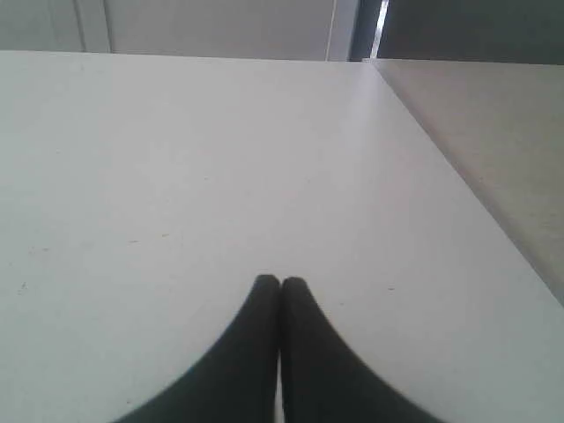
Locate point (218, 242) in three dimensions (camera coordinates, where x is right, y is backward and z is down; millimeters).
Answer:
(-52, -361, 42)

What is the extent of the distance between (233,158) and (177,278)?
17.5 cm

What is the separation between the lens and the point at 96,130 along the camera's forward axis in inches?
19.65

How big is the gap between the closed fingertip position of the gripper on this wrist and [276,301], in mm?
25

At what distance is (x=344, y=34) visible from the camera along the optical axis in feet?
3.02

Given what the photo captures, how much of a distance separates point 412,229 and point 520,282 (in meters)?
0.09

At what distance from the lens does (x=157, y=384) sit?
260mm

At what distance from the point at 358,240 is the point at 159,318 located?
0.17 meters

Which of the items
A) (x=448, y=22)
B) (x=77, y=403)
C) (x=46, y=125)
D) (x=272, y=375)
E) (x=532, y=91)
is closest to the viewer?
(x=272, y=375)

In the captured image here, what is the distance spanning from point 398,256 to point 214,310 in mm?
155

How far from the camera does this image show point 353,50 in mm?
936

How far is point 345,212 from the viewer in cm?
40.0

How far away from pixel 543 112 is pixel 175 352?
0.60 m

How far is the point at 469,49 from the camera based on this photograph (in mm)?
915

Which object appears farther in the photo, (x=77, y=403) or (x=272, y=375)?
(x=77, y=403)

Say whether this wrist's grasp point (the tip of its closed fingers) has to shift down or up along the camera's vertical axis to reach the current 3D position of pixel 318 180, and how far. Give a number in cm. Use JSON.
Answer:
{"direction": "up", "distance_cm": 4.6}

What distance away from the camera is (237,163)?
458mm

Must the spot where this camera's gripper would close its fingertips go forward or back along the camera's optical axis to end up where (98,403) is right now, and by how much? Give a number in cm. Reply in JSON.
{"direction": "forward", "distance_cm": 13.0}

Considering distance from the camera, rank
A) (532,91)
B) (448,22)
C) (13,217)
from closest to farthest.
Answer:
1. (13,217)
2. (532,91)
3. (448,22)

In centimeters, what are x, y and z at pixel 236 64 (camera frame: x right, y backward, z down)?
(-7.0, -68.6, -20.1)

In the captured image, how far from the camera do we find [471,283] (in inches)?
13.29

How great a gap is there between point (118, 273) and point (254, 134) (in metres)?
0.24

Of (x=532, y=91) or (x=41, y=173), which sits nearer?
(x=41, y=173)

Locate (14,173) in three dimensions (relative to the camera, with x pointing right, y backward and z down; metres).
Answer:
(-0.259, -0.427, -0.019)

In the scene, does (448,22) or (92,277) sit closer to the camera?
(92,277)

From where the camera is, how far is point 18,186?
0.41 m

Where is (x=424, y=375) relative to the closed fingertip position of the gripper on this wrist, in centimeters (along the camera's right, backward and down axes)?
(8.8, -15.3, 8.0)
